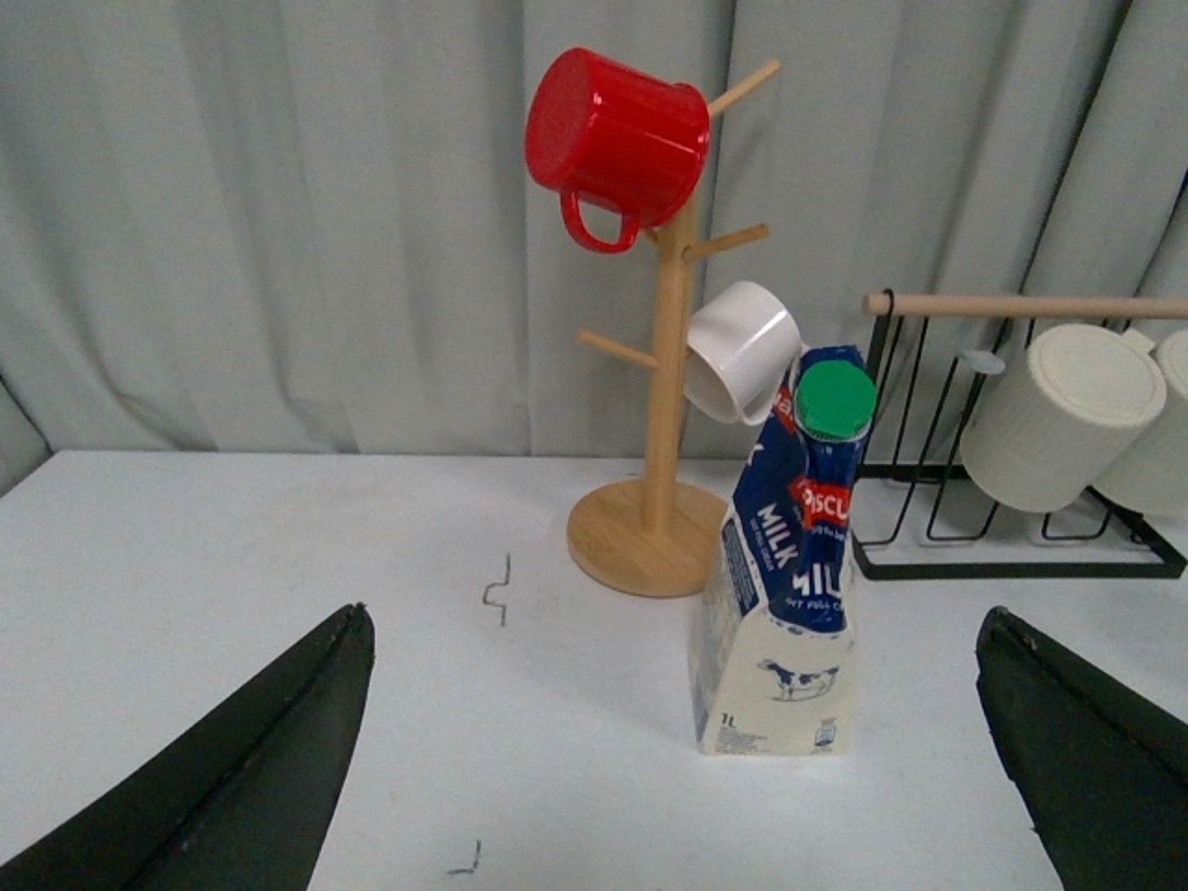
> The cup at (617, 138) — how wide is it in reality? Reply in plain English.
A grasp on the cup at (617, 138) requires a jaw opening of about 0.091 m.
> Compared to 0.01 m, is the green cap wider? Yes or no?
yes
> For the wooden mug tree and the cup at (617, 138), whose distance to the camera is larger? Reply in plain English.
Between the wooden mug tree and the cup at (617, 138), the greater distance from the camera belongs to the wooden mug tree.
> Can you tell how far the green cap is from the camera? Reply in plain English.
Looking through the camera, the green cap is about 0.291 m away.
